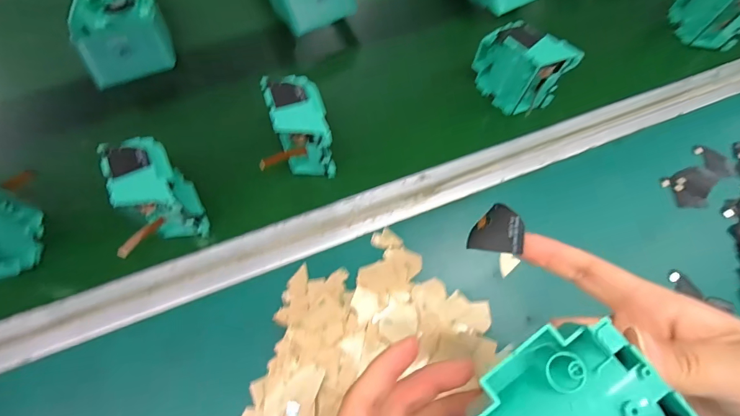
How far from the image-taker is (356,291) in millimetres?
317

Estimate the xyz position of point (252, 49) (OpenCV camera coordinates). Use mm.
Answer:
(-133, -179, 430)

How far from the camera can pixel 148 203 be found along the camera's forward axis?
11.00 inches

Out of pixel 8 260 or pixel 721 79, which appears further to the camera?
pixel 721 79

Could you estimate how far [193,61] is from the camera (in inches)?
16.30

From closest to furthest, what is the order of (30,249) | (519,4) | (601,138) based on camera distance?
(30,249), (601,138), (519,4)

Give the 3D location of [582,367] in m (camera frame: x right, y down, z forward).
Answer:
(0.083, 0.062, 0.153)

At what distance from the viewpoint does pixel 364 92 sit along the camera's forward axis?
1.479 ft

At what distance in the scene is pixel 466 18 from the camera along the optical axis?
18.26 inches

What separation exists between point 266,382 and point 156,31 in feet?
1.14

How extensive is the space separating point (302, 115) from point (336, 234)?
0.11 m

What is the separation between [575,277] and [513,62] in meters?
0.23

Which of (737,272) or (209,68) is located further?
(209,68)

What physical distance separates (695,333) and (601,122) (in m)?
0.28

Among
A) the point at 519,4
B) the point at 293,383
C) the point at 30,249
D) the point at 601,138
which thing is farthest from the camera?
the point at 519,4

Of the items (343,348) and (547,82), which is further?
(547,82)

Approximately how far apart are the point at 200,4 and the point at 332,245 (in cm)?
33.7

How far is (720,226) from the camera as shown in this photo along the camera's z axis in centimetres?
35.4

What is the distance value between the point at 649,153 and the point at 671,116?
54 mm

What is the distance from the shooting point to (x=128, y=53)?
377 millimetres

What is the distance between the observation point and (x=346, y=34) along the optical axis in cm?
44.9

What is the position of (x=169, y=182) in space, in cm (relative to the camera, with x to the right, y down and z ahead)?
(-14.8, -1.9, 28.5)

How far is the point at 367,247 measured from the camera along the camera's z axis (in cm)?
33.8
